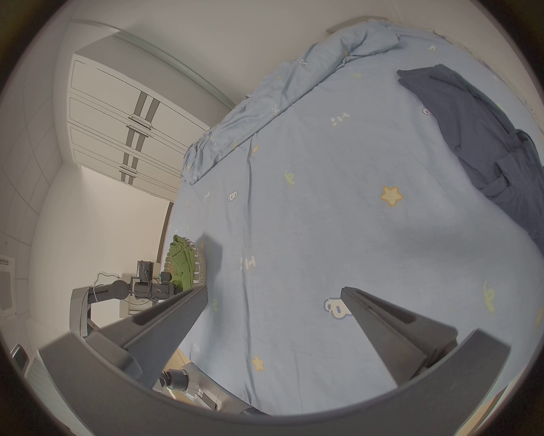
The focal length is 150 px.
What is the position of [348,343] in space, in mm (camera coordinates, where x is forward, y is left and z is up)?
(170, -120, -194)

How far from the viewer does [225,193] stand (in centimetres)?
54.3

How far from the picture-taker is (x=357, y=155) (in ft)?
0.844

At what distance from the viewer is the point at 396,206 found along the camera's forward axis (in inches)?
7.51

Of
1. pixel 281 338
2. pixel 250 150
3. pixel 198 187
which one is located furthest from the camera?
pixel 198 187

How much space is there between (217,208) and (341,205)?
0.450 metres

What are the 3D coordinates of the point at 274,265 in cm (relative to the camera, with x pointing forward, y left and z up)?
(30.7, -0.6, -10.2)

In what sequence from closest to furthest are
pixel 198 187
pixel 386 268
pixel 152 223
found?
pixel 386 268
pixel 198 187
pixel 152 223

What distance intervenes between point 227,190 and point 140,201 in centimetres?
351.9

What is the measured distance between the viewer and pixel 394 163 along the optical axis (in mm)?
206

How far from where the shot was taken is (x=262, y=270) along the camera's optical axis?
0.323 metres

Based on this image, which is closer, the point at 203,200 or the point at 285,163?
the point at 285,163

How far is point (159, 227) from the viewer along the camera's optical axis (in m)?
2.959

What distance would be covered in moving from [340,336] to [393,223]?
0.196 m

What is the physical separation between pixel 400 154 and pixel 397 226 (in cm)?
13.6

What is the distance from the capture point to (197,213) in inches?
26.63

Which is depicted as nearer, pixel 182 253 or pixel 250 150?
pixel 182 253

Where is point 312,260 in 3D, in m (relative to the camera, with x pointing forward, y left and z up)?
(0.258, -0.075, -0.078)

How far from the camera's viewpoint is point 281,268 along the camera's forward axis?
29.3 cm

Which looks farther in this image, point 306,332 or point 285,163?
point 285,163

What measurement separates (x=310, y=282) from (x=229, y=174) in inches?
20.03

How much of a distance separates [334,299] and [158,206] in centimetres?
398.1

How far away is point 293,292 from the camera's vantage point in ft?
0.853
